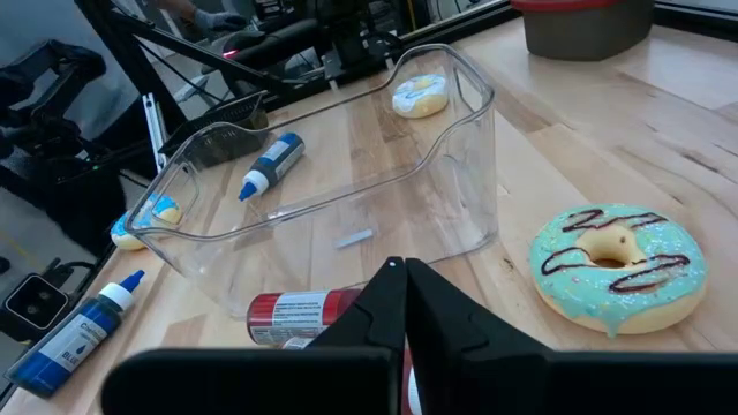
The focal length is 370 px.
> Measuring in pixels up from the bottom edge of the photo, is the teal-iced donut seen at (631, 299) at a lesser height than the blue food-colour bottle seen at (39, 372)? Answer in JSON.
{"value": "no"}
> Would the teal-iced donut be on the right or left hand side of a person facing the camera head-on? Answer in JSON.
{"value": "left"}
> Putting the teal-iced donut and the blue food-colour bottle seen at (39, 372) in a lunchbox without changing their sideways order in the image, on which side does the teal-iced donut end up: right or left? Answer in JSON.
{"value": "right"}
> Suppose a robot must pull the blue food-colour bottle seen at (39, 372), not push it, so it ends up further off-centre in the image. Which side of the blue food-colour bottle seen at (39, 372) should the gripper hold, left or right? Answer in JSON.
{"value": "left"}
